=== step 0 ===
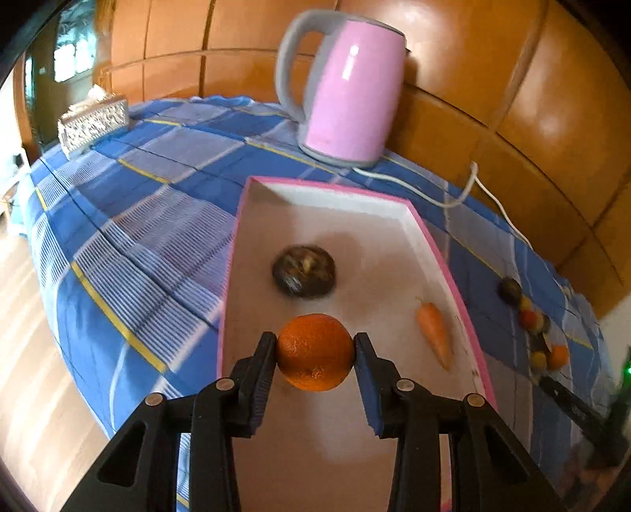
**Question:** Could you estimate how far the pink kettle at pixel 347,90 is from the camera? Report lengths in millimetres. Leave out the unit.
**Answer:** 251

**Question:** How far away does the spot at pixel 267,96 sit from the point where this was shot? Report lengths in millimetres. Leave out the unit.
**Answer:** 485

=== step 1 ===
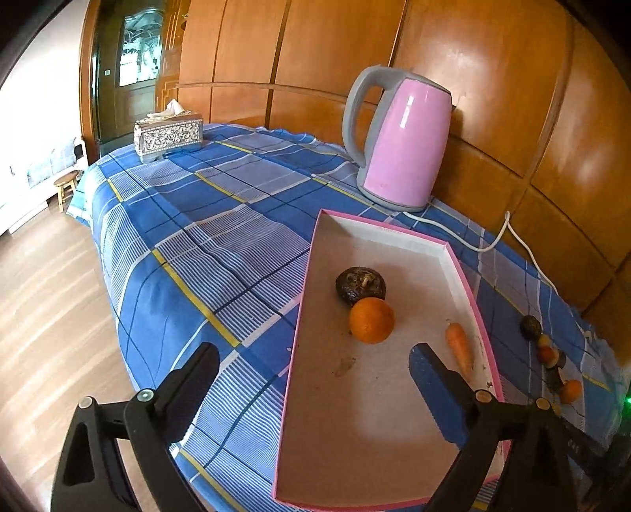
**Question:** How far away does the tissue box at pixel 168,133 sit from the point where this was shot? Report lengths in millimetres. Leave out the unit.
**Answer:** 408

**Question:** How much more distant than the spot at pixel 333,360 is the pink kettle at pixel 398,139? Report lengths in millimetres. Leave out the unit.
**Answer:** 135

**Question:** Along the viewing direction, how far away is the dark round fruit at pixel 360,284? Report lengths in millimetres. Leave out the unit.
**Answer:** 217

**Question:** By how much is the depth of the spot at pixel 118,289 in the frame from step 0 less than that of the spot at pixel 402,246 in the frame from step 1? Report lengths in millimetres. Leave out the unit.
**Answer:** 159

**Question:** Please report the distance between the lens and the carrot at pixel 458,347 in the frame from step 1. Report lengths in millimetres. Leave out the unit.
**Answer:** 197

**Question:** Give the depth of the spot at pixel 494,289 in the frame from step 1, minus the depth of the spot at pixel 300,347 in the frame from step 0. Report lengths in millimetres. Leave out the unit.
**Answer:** 207

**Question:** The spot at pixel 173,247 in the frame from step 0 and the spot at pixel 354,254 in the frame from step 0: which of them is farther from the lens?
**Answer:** spot at pixel 354,254 in the frame from step 0

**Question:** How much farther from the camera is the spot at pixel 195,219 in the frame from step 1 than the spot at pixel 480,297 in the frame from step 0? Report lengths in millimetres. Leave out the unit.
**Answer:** 46

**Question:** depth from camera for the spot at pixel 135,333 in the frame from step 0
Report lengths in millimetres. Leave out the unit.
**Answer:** 135

